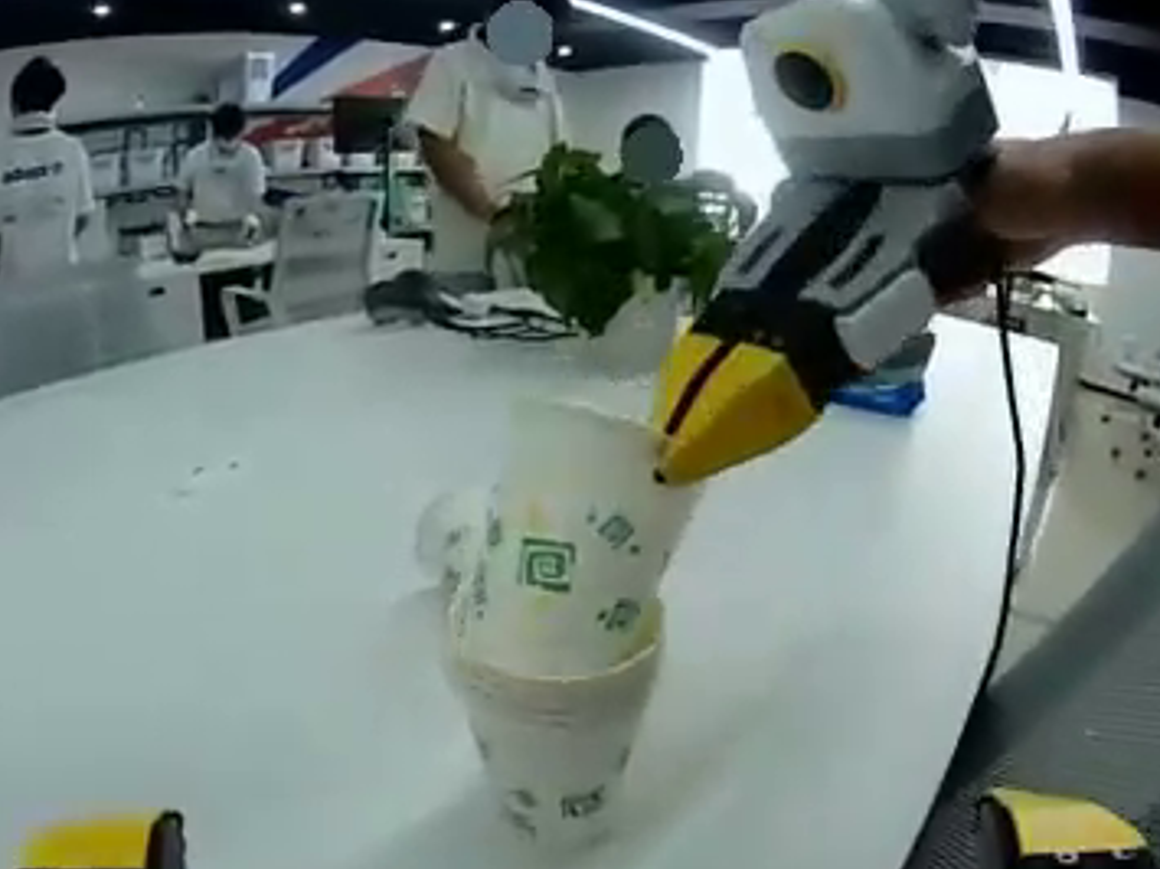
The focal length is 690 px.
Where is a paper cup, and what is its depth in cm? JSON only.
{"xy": [580, 534], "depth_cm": 20.2}
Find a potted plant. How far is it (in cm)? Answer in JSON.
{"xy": [615, 249], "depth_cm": 83.6}
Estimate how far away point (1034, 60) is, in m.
3.856
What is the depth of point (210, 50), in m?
4.145
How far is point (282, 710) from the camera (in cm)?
31.2
